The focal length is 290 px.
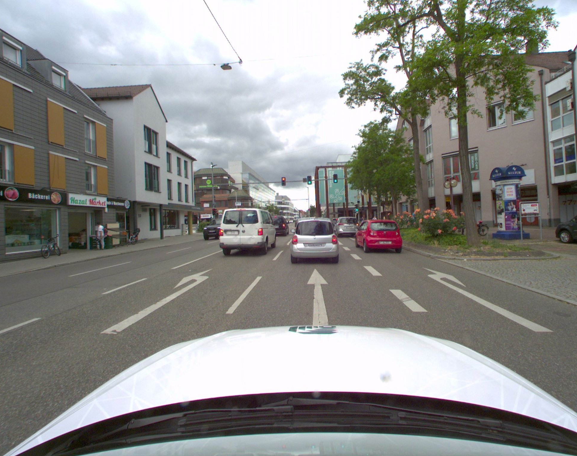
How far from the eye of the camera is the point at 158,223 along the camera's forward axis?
106 ft

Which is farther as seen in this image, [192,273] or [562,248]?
[562,248]

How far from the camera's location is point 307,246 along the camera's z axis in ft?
30.9

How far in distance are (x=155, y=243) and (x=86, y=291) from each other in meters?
18.0

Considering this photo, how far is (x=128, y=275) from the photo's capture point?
8.59 m

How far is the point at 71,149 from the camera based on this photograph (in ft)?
57.7

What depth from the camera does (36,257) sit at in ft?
50.8

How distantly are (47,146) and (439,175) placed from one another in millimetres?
30057

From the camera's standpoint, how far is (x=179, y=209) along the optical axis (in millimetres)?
36257

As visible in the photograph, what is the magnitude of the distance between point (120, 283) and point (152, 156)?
71.4 ft

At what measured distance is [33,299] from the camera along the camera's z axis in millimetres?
6374

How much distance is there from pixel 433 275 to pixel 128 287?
747 centimetres

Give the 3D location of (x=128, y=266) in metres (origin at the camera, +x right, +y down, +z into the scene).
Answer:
(-5.82, 1.36, 11.13)

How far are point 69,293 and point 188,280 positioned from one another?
2443 mm

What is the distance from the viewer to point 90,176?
63.2 feet

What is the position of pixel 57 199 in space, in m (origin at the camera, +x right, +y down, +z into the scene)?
(-12.37, -1.58, 16.48)

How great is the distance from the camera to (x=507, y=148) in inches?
900

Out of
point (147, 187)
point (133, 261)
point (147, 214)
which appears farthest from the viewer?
point (147, 214)

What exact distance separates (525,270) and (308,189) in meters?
57.8

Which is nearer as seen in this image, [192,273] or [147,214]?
[192,273]

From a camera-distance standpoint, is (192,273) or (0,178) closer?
(192,273)

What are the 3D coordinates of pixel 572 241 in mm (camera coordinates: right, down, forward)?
(13329, 621, 12660)

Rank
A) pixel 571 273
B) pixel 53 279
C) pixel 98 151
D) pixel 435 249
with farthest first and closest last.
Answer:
pixel 98 151 > pixel 435 249 > pixel 53 279 > pixel 571 273
